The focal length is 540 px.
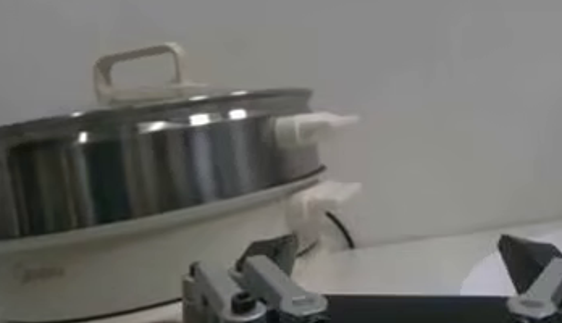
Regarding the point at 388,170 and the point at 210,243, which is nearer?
the point at 210,243

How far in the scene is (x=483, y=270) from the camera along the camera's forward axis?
494mm

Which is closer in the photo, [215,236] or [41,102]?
[215,236]

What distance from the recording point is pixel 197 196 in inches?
14.59

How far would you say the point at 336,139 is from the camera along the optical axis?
76.1 centimetres

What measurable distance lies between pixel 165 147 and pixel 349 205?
0.445 metres

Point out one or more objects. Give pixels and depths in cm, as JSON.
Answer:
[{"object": "steamer", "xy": [138, 176], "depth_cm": 36.1}]

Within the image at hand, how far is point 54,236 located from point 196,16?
1.694 feet

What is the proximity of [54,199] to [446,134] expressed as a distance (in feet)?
1.708

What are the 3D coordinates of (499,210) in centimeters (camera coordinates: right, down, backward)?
(30.7, 7.0, -71.9)

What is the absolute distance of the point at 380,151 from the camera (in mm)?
750

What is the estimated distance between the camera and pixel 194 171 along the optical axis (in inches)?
14.58

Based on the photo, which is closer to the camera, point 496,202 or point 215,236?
point 215,236

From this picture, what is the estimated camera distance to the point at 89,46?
2.818ft

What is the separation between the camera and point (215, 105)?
1.245 ft

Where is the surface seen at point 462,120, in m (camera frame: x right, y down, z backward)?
(0.253, -0.057, -0.717)

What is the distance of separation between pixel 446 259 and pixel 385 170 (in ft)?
0.555

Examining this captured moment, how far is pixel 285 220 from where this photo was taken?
415mm
